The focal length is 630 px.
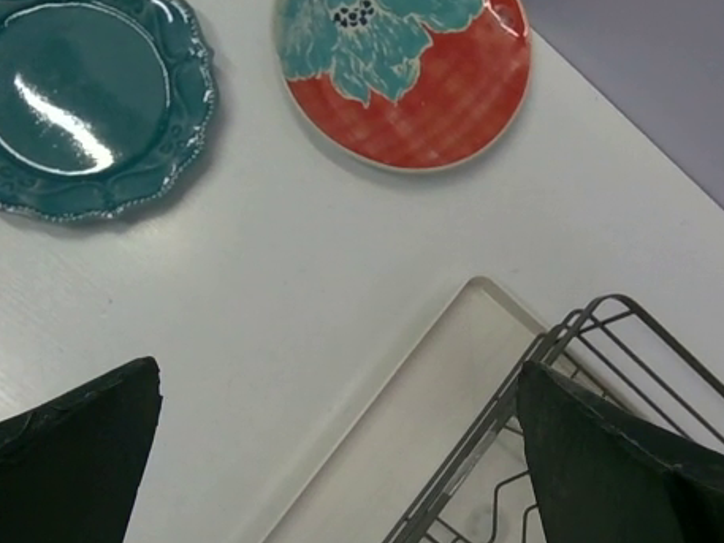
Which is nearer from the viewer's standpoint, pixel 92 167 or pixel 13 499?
pixel 13 499

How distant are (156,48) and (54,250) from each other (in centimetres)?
16.8

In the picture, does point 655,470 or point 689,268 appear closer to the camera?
point 655,470

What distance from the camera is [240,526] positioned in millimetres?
455

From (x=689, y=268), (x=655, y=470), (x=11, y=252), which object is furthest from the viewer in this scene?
(x=689, y=268)

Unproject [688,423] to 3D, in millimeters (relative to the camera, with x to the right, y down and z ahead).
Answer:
(291, 136, 550)

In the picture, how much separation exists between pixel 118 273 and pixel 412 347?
227 mm

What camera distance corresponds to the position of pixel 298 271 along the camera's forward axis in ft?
1.594

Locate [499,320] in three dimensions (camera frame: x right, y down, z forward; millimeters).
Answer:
(108, 39, 491)

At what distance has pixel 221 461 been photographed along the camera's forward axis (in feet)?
1.499

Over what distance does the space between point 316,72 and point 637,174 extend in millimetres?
302

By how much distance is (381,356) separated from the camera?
493 mm

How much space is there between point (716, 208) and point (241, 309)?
44.4cm

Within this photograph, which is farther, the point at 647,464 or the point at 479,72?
the point at 479,72

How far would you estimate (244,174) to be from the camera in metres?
0.485

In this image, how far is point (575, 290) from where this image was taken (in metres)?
0.538

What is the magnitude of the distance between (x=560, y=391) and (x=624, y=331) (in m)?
0.470

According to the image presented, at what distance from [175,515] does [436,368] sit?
223mm

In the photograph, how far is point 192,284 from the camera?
18.38 inches

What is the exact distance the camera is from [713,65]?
1.565 feet

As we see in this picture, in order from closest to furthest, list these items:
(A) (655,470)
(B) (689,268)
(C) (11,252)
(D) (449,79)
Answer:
(A) (655,470) < (C) (11,252) < (D) (449,79) < (B) (689,268)

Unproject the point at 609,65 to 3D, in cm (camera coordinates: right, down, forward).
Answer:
(21.2, -17.7, 54.1)

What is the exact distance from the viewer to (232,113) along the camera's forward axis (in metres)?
0.488
